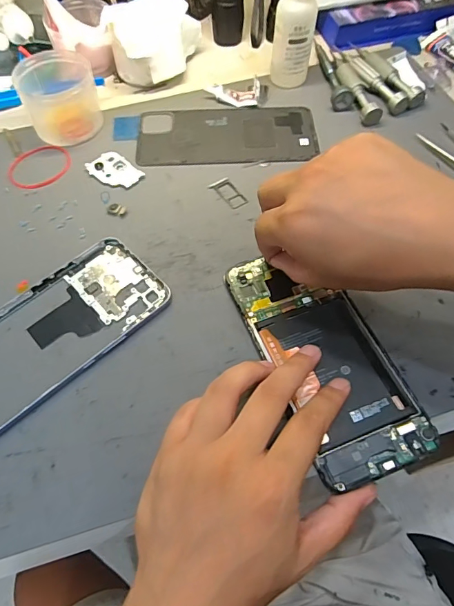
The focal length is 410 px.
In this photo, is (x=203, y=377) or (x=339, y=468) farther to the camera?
(x=203, y=377)

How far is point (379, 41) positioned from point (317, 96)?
0.404ft

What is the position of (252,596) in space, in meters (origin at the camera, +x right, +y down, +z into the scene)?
(0.012, 0.135, 0.184)

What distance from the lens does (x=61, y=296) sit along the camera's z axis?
0.29 metres

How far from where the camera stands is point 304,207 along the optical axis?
0.687 feet

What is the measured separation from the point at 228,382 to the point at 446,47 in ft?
1.39

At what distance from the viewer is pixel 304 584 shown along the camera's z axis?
441mm

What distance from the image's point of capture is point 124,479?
0.740 feet

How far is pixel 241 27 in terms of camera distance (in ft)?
1.49

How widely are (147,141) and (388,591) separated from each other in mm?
502

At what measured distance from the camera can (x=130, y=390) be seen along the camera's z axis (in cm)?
25.0

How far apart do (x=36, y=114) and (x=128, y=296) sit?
0.19m

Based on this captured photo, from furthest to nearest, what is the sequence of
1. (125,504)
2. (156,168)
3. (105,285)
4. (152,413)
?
1. (156,168)
2. (105,285)
3. (152,413)
4. (125,504)

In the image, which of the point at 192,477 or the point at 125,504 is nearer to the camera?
the point at 192,477

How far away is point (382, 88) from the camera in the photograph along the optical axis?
0.39 m

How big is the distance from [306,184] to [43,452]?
0.21m

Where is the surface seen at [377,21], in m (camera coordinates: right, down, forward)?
(0.153, -0.287, 0.439)

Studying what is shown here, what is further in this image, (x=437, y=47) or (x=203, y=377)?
(x=437, y=47)

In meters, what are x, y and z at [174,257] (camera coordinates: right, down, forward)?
(-0.039, -0.033, 0.304)

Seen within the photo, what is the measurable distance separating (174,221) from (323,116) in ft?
0.60

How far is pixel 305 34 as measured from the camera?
0.37 metres

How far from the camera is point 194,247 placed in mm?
310

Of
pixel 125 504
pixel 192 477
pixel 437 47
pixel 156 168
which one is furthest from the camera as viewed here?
pixel 437 47
